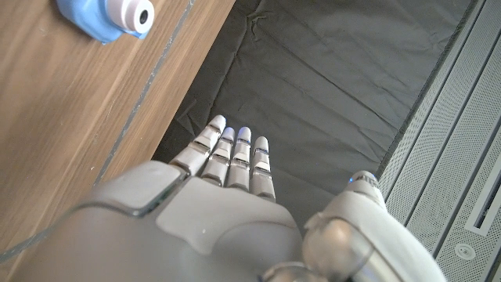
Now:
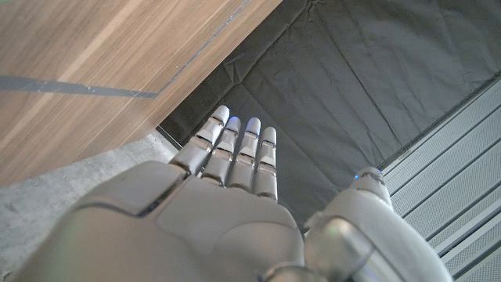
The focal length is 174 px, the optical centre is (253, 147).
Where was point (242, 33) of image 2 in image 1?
[183, 81]
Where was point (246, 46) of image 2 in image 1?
[196, 91]
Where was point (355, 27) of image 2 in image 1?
[306, 29]
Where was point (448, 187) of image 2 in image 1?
[450, 146]
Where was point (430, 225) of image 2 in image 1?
[450, 192]
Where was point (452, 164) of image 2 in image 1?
[443, 121]
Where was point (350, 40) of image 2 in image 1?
[306, 44]
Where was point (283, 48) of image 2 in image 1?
[238, 77]
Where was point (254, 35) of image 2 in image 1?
[200, 76]
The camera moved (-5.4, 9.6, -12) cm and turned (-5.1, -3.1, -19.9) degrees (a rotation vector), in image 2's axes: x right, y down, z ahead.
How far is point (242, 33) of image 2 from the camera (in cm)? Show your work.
Match in image 1: (183, 81)
Lens distortion: small, but non-square pixels can throw off triangulation
Depth ≈ 59.8 cm
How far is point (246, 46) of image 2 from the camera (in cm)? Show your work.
Match in image 1: (196, 91)
Lens distortion: small, but non-square pixels can throw off triangulation
Depth ≈ 69.7 cm
